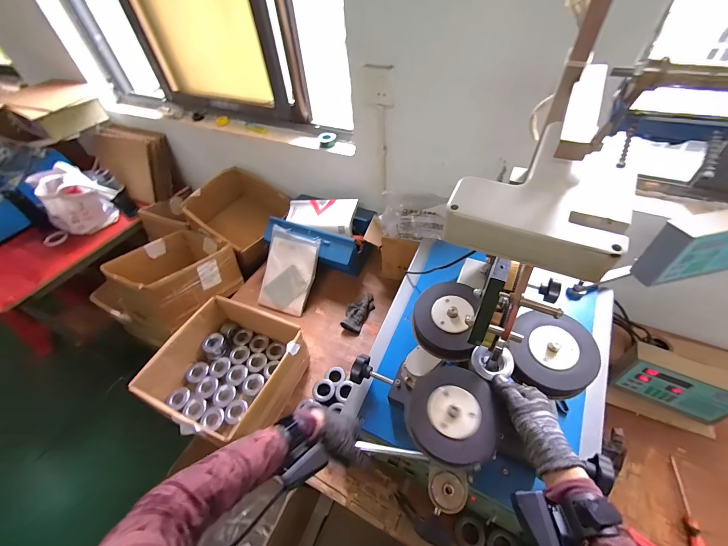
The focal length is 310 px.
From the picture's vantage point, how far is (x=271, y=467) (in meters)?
0.434

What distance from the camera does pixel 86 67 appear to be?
136.5cm

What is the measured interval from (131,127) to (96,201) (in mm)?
551

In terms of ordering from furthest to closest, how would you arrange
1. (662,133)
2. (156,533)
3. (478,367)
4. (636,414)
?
(636,414) → (478,367) → (156,533) → (662,133)

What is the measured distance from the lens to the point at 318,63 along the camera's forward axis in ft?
4.081

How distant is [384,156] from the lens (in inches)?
38.69

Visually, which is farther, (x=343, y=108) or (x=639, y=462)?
(x=343, y=108)

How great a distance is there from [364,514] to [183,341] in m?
0.643

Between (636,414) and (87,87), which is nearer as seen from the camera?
(636,414)

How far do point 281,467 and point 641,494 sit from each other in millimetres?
814

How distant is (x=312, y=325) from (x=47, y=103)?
1535mm

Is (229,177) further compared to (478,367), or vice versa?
(229,177)

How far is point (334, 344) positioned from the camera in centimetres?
100.9

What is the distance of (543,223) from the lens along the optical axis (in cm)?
21.1

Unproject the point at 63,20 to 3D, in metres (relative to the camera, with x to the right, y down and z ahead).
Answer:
(-1.185, -0.993, 1.230)

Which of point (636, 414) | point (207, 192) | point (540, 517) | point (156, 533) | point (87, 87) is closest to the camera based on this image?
point (156, 533)

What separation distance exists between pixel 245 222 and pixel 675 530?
1.664 metres

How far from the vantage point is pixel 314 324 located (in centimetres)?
106.6

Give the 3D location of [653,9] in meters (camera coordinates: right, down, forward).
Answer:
(0.518, -0.471, 0.557)

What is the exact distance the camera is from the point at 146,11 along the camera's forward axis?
45.39 inches

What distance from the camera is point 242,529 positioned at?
854 millimetres

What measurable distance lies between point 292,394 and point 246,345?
0.216m

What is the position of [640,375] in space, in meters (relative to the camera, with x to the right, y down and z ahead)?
(0.702, 0.260, 0.792)
